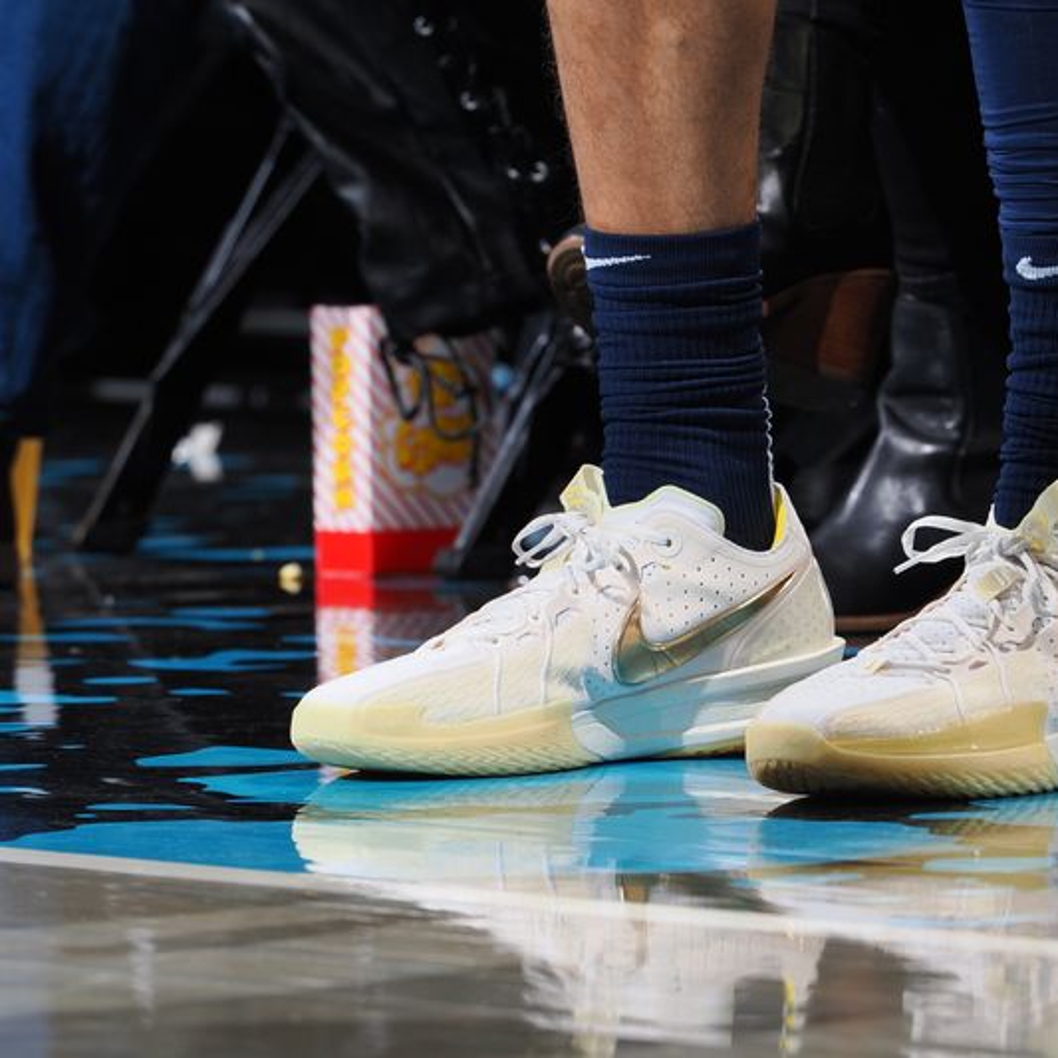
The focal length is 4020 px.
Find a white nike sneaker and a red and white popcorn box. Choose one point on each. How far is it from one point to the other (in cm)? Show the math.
White nike sneaker: at (594, 650), depth ≈ 196.0 cm
Red and white popcorn box: at (394, 441), depth ≈ 327.0 cm
Gap across the image ≈ 26.2 cm
Depth gap = 327.0 - 196.0 = 131.0 cm
Distance = √(gap across the image² + depth gap²) = √(26.2² + 131.0²) = 133.6 cm
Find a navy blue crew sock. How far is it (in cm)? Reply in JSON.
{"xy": [683, 372], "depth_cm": 199.4}
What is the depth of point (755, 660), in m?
2.021
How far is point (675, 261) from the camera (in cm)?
198.3
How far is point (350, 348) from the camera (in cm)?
326.1
